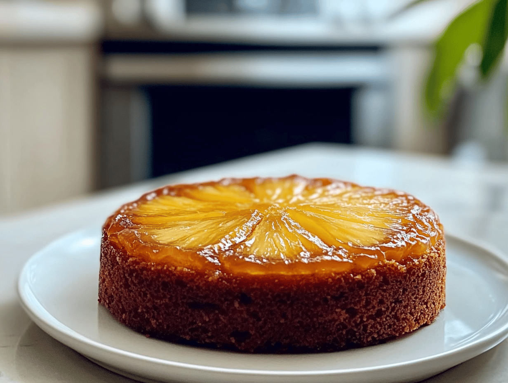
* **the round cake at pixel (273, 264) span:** 0.20 m
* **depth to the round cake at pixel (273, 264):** 0.52 m
